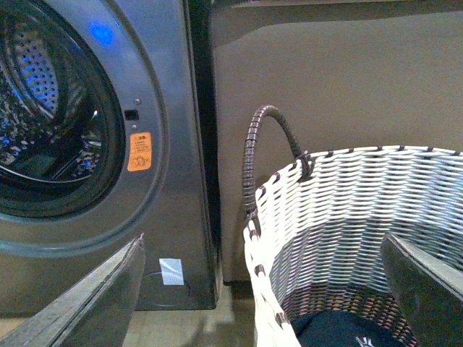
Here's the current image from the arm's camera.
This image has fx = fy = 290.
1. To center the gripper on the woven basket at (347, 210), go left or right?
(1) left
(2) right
(2)
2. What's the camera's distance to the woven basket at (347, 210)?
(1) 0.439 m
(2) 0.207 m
(1)
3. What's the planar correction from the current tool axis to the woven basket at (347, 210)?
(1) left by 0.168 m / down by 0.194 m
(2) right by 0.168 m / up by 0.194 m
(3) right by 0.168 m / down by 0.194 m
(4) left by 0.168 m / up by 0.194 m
(3)
